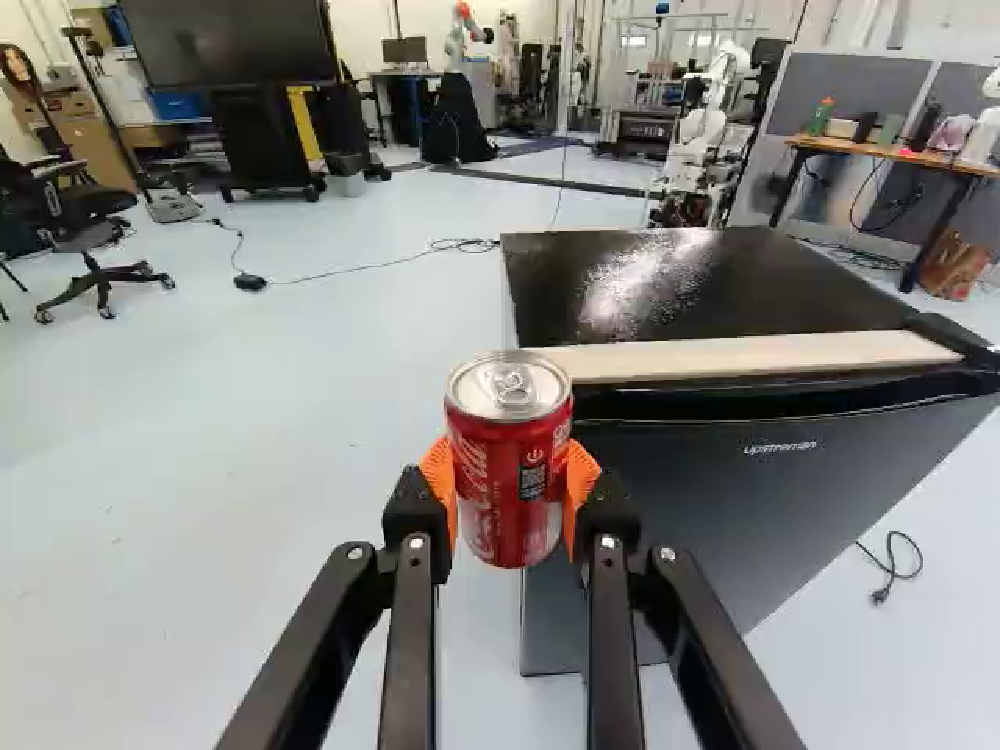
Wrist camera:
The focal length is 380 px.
### Judging by the image, how wide do you think the red drink can is (centimeters)? A rough figure will do. Leave out the unit.
5

### How far are the red drink can and the light strip from each other (centimeters)? A rough figure will do. Leave out the unit.
30

### Nearer to camera: the light strip, or the silver lid?
silver lid

